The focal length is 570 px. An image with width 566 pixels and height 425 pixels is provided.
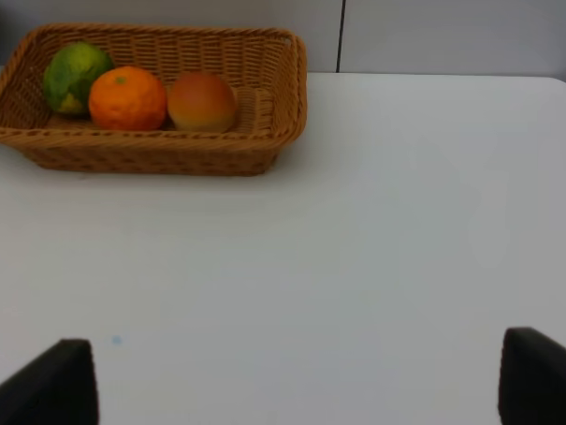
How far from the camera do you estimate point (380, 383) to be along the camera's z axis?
0.419 m

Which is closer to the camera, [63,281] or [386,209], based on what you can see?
[63,281]

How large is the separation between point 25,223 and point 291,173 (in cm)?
25.0

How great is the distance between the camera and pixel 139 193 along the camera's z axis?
0.546 meters

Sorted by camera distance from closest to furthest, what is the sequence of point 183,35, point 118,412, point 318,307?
point 118,412 < point 318,307 < point 183,35

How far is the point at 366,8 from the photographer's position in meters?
0.643

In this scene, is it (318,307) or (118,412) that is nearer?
(118,412)

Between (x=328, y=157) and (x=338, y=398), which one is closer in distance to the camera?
(x=338, y=398)

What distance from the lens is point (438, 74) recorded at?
70.4cm

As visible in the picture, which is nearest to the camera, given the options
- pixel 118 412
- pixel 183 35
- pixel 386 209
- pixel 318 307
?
pixel 118 412

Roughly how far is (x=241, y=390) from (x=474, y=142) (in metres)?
0.372

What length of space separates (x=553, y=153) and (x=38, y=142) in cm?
50.9

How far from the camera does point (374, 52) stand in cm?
68.2

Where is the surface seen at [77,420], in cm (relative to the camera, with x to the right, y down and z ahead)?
(-3.9, 4.0, 10.9)

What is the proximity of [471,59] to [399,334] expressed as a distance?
0.393 metres

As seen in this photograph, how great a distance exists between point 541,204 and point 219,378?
1.149ft

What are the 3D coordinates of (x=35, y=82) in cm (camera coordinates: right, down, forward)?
(-25.8, -13.5, 60.0)

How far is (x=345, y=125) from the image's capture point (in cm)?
62.9

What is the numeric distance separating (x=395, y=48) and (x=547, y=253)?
0.302 m

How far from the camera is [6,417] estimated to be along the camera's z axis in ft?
0.286

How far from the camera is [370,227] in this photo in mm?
526

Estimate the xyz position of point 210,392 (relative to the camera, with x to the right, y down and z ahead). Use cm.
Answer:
(-5.2, 12.9, 40.9)

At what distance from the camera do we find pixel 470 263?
1.642 ft
